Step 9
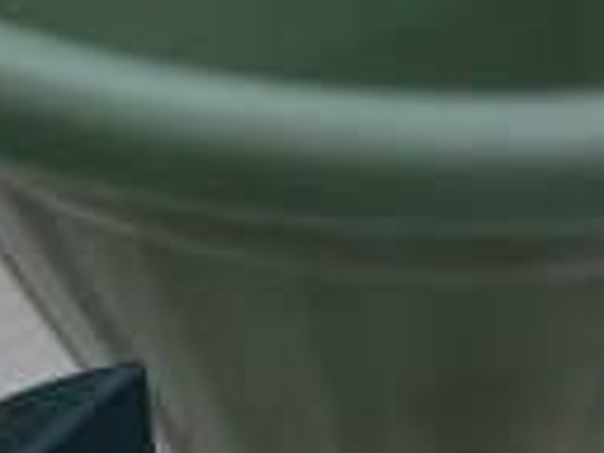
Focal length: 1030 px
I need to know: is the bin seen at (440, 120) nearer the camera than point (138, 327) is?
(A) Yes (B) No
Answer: (A)
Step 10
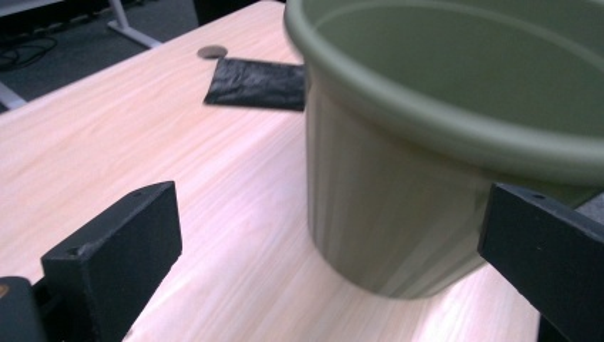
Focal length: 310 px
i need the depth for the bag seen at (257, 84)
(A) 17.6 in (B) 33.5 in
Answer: (A)
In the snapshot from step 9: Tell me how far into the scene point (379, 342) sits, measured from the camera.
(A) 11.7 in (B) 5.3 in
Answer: (B)
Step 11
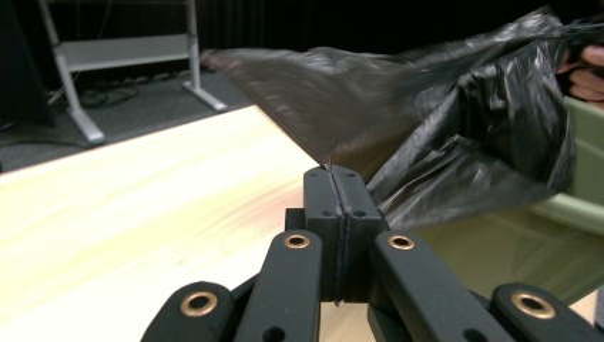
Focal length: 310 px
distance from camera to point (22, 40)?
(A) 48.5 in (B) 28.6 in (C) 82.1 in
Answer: (A)
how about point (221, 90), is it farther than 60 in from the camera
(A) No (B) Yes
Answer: (B)
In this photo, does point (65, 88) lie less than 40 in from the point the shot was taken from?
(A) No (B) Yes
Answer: (A)
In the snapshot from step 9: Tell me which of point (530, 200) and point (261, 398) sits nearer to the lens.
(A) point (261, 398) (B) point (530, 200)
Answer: (B)
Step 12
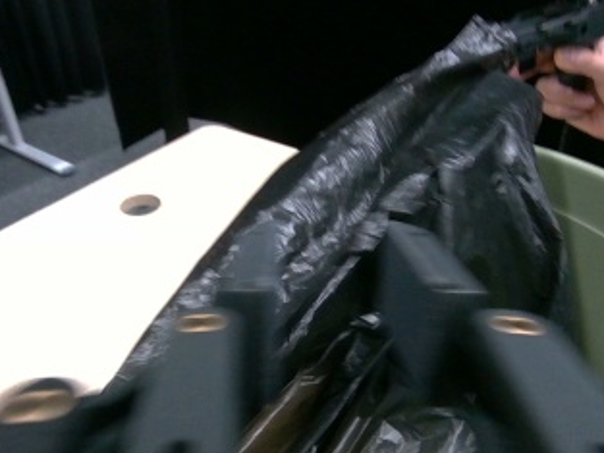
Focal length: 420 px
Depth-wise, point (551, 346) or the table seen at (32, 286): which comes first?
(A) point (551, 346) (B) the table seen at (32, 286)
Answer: (A)
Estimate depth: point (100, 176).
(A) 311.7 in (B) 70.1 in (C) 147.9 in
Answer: (B)
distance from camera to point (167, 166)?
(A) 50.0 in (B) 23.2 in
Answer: (B)
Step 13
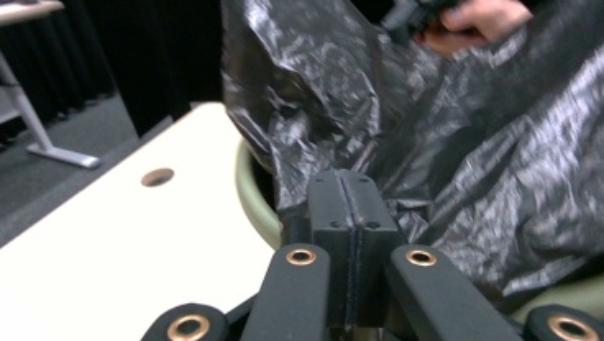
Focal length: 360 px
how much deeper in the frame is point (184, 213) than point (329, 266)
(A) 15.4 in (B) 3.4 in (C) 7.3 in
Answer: (A)
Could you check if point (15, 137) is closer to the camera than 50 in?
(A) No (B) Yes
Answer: (A)
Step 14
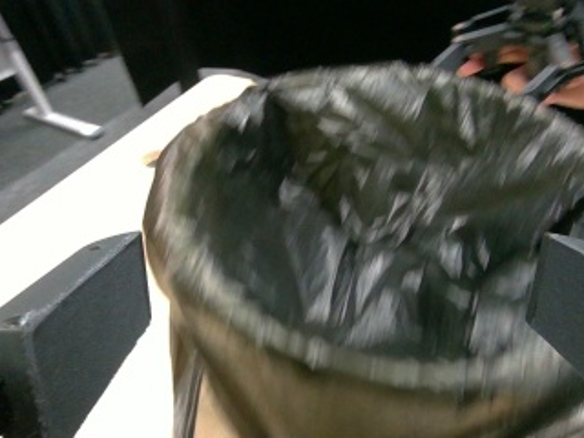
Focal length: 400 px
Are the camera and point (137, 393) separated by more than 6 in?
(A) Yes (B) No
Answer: (A)
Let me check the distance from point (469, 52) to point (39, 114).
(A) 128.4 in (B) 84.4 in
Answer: (B)
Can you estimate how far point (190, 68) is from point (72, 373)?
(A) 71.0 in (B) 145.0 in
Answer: (A)
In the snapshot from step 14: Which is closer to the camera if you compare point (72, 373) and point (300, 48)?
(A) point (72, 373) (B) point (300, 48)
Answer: (A)
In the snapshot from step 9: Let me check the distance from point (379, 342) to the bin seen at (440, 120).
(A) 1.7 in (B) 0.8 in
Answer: (A)
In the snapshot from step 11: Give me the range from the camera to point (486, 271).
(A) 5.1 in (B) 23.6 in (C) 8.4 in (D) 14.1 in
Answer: (C)
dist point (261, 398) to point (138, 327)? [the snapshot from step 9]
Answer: 0.8 in.
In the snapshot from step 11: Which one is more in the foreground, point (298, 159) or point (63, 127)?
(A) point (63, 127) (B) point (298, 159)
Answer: (B)
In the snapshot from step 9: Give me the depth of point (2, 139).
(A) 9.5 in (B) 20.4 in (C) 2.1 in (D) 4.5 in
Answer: (D)
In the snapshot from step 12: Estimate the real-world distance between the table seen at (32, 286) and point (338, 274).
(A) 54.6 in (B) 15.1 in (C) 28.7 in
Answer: (B)
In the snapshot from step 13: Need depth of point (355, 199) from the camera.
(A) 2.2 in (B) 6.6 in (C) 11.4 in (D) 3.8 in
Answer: (D)
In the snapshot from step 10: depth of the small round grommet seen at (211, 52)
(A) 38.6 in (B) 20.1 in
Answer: (B)
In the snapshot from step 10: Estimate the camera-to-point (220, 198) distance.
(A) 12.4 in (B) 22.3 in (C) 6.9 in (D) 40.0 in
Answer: (A)
